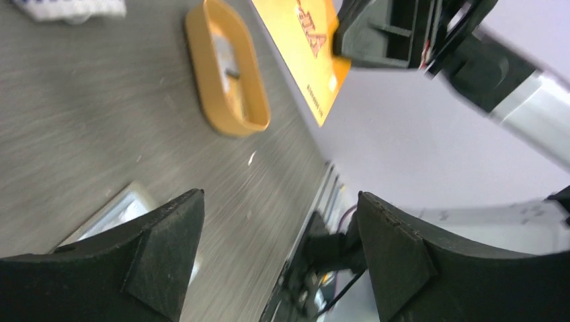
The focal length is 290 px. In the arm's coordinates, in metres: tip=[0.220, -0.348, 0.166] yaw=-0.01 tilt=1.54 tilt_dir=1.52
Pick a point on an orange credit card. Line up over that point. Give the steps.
Orange credit card: at (300, 20)
Going straight down, the gripper lands at: (111, 256)
Error right in the image ≈ -0.043 m (measured in the arm's xy plane; from this camera angle, the point appears right of the landing spot)
Error up in the image ≈ 0.066 m
Image right, in the arm's axes = (cos(yaw), sin(yaw)) = (cos(-0.01), sin(-0.01)) = (1.000, -0.010)
Image up, in the arm's axes = (-sin(yaw), cos(yaw)) = (0.010, 1.000)
Move = error right × image right + error up × image up = -0.043 × (1.000, -0.010) + 0.066 × (0.010, 1.000) = (-0.042, 0.066) m
New position = tip + move = (0.220, -0.348) + (-0.042, 0.066) = (0.178, -0.282) m
Distance to move = √((-0.042)² + 0.066²) = 0.078 m
Lined up before moving (within 0.02 m)? 0.078 ≥ 0.02, so no
